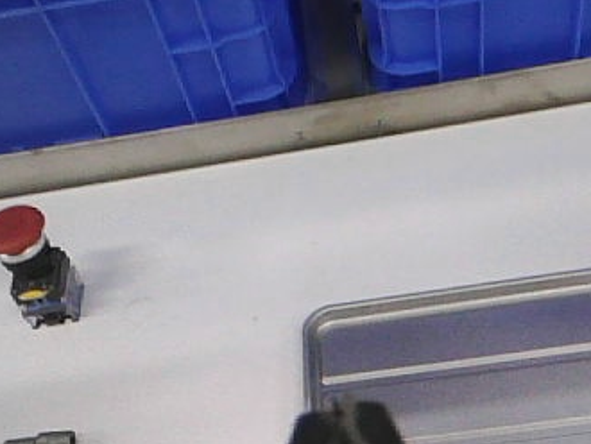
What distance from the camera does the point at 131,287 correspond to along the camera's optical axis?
56.5 cm

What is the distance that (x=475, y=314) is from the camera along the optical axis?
49.4cm

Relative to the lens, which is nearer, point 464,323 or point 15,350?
point 464,323

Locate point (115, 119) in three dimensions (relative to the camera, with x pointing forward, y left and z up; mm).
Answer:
(623, 125, 72)

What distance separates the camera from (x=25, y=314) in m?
0.54

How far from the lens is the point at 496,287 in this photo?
0.50m

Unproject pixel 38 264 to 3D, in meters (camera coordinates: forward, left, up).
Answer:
(0.524, 0.150, -0.025)

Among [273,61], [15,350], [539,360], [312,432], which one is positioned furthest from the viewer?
[273,61]

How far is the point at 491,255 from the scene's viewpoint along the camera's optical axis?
526mm

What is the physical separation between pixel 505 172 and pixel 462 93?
0.218 ft

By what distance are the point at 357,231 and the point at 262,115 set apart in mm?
113

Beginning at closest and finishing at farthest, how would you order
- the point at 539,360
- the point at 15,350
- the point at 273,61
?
the point at 539,360 → the point at 15,350 → the point at 273,61

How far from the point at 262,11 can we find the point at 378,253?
16.8 centimetres

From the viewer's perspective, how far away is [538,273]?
0.51m

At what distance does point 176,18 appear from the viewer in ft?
1.81

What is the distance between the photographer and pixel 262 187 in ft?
1.99

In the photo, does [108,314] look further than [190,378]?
Yes

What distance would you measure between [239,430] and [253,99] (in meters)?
0.24

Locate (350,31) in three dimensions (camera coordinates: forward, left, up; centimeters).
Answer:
(63.9, -4.0, 13.8)

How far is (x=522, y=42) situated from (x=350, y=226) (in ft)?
0.55

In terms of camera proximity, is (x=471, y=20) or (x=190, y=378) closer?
(x=190, y=378)

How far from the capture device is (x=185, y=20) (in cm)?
55.3

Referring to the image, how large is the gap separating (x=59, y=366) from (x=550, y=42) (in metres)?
0.38
